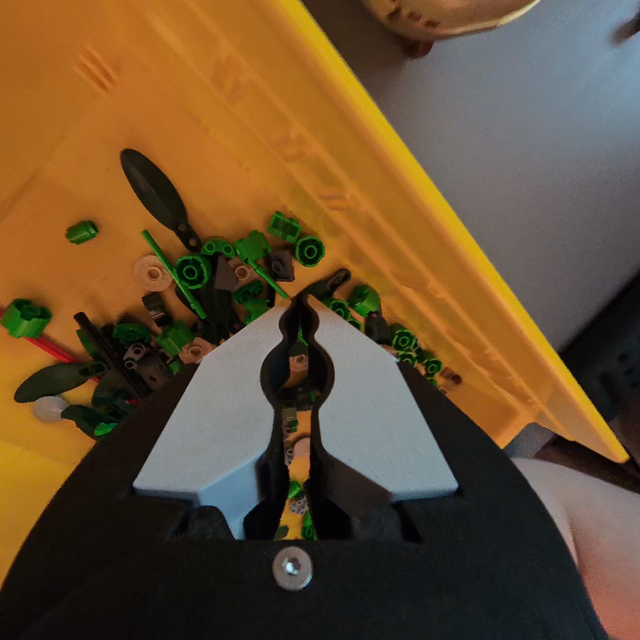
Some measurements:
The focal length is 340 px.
Prompt: Need the farther of the surface at (x=563, y=600) and the surface at (x=37, y=35) from the camera.
Response: the surface at (x=37, y=35)

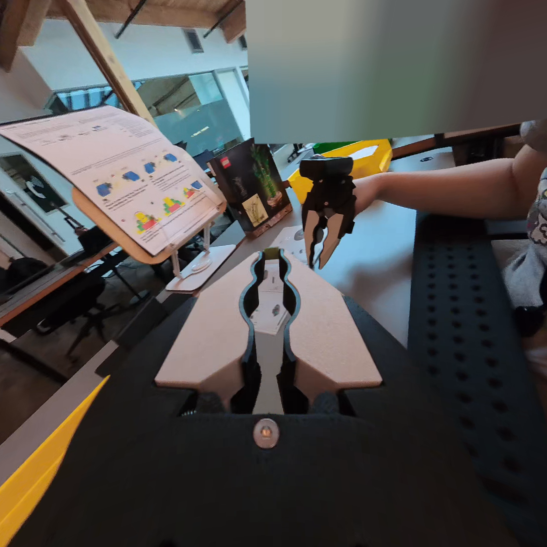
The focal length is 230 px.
Prompt: Need the farther of the surface at (x=214, y=386) and the surface at (x=533, y=515) from the camera.
Response: the surface at (x=533, y=515)

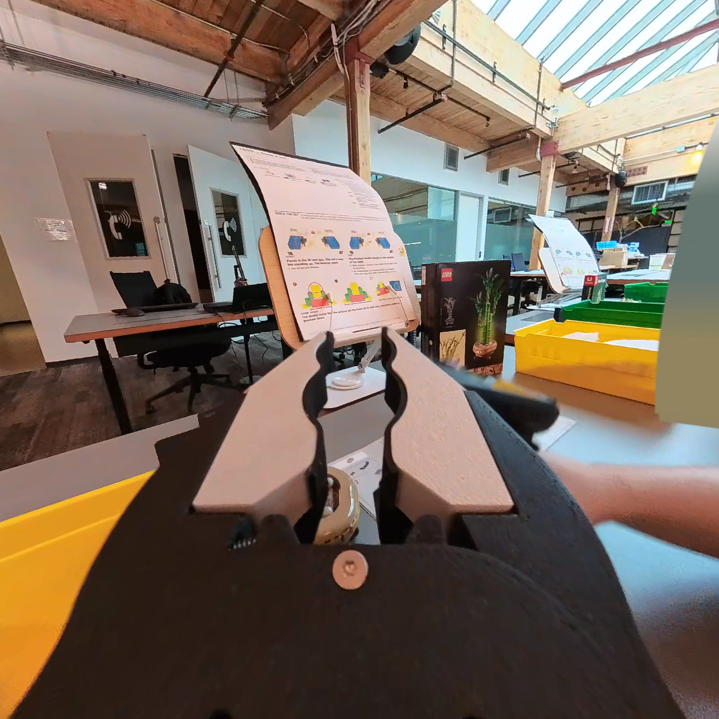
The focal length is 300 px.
Prompt: Need the farther of the surface at (x=441, y=94) and the surface at (x=1, y=665) from the camera.
Response: the surface at (x=441, y=94)

